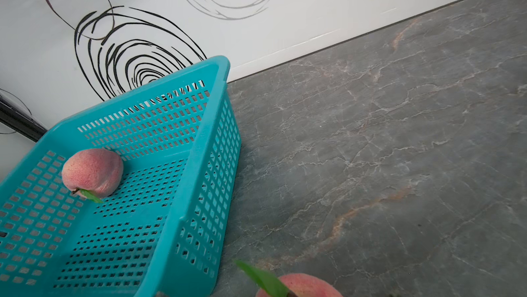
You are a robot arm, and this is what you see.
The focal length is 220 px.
If a printed copy of the photo were rotated by 180 degrees twice, where would the pink peach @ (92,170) be, right or left?

left

Would packing the pink peach away shrink the tally of items right of the gripper in the camera's view?

no

